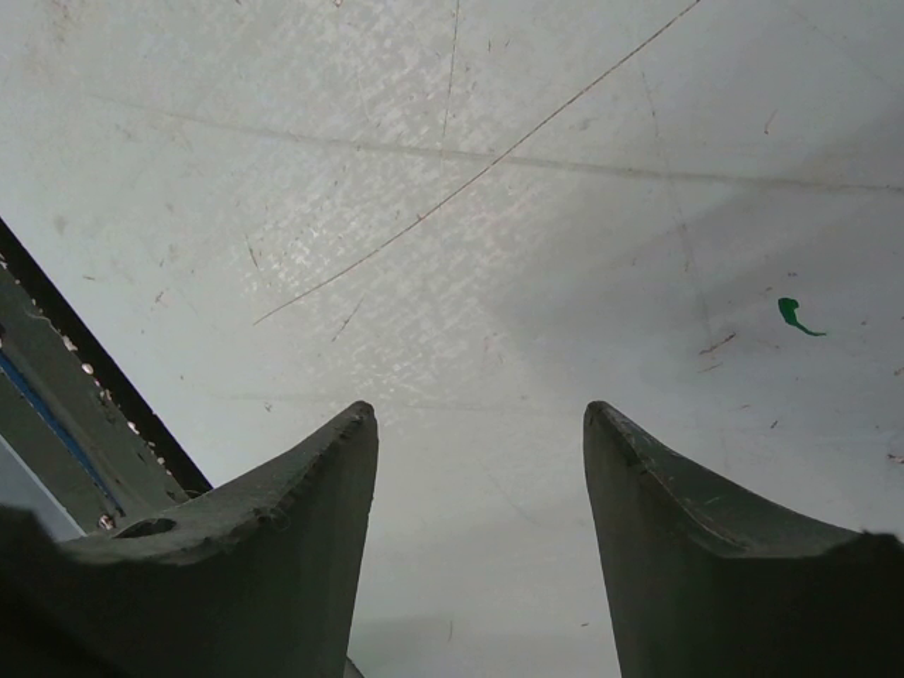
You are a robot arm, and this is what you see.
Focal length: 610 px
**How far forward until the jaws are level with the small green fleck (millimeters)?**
12 mm.

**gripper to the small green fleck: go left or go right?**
Right.

